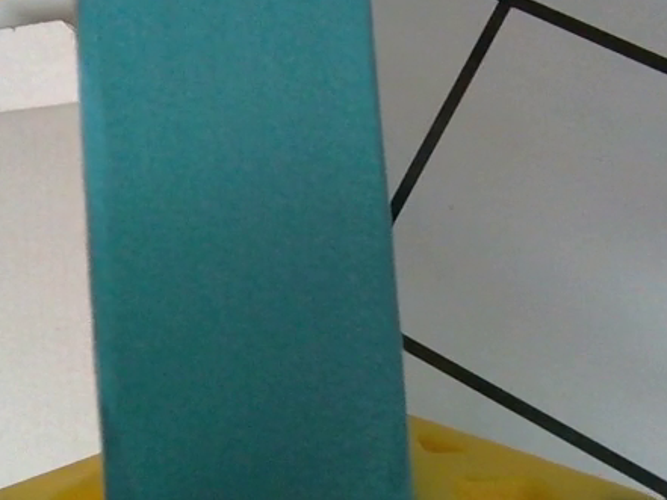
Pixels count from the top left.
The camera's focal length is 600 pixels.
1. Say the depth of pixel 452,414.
about 171mm
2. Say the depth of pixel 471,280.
about 171mm
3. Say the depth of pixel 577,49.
about 168mm
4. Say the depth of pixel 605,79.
about 167mm
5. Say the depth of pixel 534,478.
about 72mm
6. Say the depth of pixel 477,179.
about 171mm
